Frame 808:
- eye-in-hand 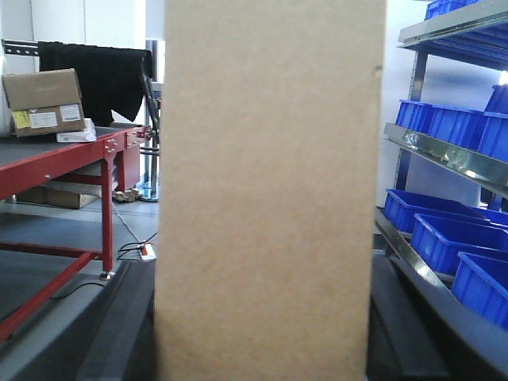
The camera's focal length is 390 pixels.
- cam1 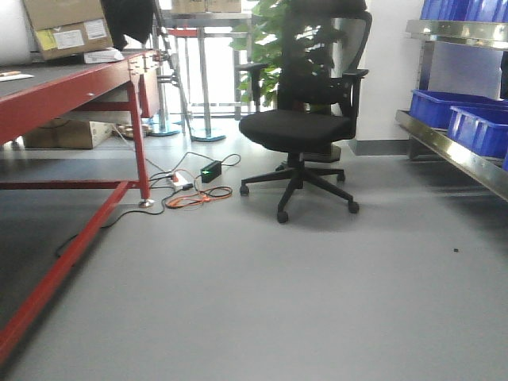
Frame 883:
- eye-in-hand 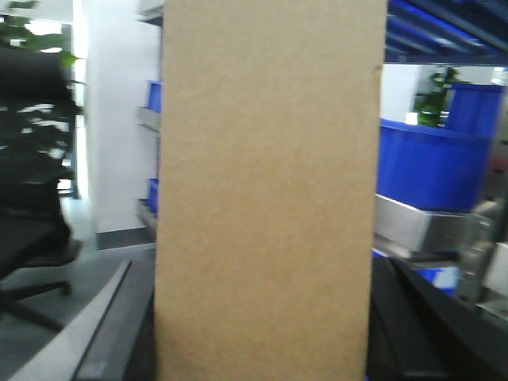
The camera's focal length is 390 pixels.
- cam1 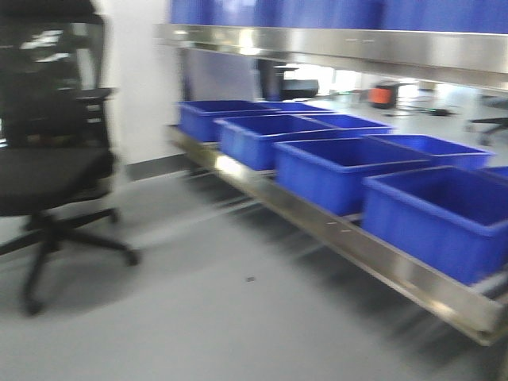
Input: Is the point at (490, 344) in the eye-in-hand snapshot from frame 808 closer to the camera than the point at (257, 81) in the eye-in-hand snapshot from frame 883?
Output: Yes
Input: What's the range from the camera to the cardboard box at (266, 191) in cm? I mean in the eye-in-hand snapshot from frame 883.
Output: 9.5 cm
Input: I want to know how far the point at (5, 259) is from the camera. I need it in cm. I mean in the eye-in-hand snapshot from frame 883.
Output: 135.2 cm
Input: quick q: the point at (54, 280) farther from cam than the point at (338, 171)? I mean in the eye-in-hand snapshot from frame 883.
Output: Yes
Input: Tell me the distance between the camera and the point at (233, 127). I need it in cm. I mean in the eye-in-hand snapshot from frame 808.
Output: 7.9 cm
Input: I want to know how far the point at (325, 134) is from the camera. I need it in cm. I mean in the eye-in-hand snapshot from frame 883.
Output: 9.2 cm
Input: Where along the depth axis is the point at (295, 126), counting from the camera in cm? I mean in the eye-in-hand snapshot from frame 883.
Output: 9.2 cm
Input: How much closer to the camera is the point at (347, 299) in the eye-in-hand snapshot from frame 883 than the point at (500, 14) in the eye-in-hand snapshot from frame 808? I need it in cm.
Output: 107.7 cm
